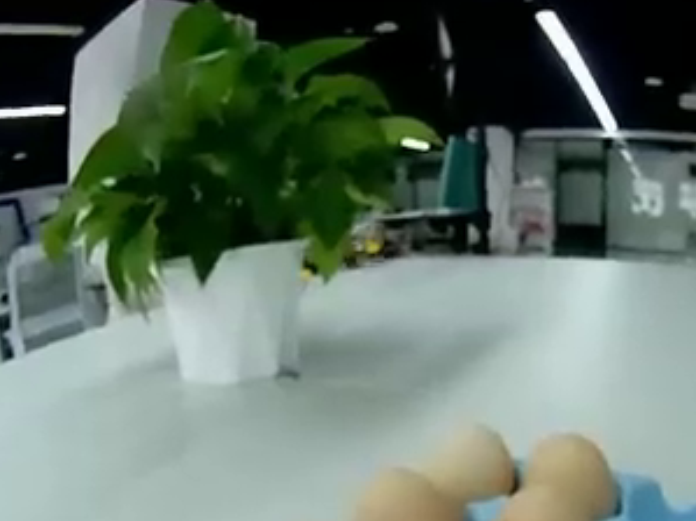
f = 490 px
Q1. Of the two, pixel (245, 189) and pixel (299, 482), which one is farther back?
A1. pixel (245, 189)

Q2. What's the camera's distance to pixel (408, 515) in inches?
A2. 5.7

Q3. Compute the depth of pixel (585, 61) in camera coordinates. Use inches.
A3. 168.8

Q4. Checking: how far is pixel (245, 189) from pixel (557, 47) in inches?
A4. 179.4

Q5. need distance pixel (299, 482) to pixel (650, 205)
Use inches.
A5. 227.4

